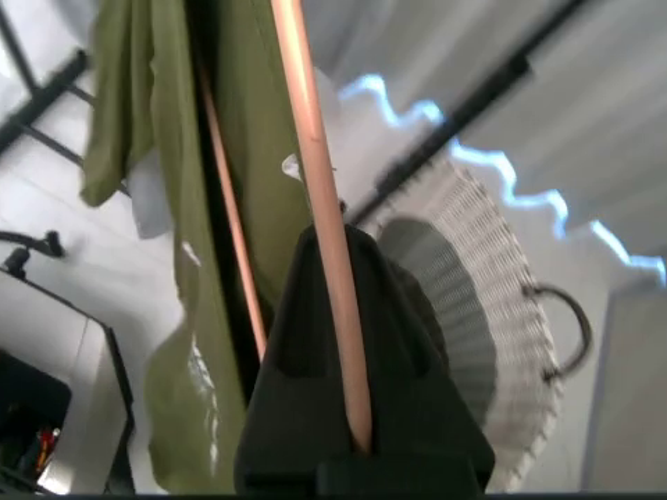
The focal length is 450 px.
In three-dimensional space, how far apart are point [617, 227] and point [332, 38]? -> 103.3 centimetres
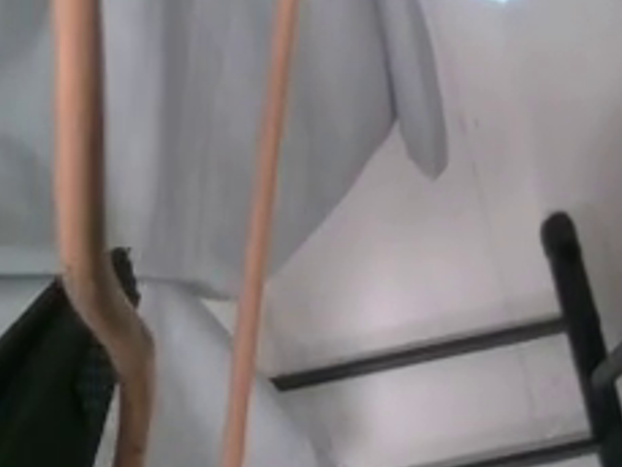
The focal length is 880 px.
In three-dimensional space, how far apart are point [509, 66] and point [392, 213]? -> 25.4 centimetres
